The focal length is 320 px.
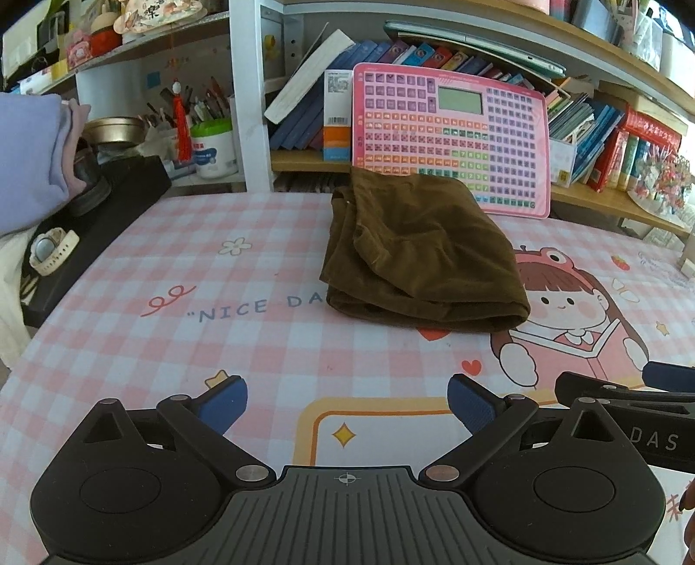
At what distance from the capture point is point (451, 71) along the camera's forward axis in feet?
1.227

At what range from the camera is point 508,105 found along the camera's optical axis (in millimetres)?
386

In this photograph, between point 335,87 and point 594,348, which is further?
point 335,87

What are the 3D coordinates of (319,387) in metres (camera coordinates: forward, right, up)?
(0.223, -0.021, -0.062)

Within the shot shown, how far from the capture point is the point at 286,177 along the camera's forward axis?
52.2 centimetres

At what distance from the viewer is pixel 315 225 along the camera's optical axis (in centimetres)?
39.3

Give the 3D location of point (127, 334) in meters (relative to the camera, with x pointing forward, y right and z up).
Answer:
(0.252, -0.208, -0.033)

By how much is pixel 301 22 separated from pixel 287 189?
1.312 ft

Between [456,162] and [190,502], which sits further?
[456,162]

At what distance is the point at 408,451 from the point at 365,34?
70.2 centimetres

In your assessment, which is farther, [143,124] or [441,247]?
[143,124]

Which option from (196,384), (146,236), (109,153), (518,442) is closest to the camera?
(518,442)

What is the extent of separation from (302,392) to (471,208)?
0.768ft

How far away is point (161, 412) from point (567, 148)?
62.4cm

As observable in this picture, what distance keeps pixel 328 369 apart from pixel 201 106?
1.916 feet

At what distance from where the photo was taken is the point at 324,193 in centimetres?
46.4

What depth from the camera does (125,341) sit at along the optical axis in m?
0.246

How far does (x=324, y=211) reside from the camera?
1.384 feet

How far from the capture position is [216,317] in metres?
0.273

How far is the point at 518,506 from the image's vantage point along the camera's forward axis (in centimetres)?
4.6

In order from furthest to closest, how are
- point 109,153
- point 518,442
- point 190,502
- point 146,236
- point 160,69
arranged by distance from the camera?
1. point 160,69
2. point 109,153
3. point 146,236
4. point 518,442
5. point 190,502

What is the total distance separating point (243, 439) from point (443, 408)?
0.136 meters

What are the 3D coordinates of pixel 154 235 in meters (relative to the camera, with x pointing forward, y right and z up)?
(0.384, -0.267, 0.088)
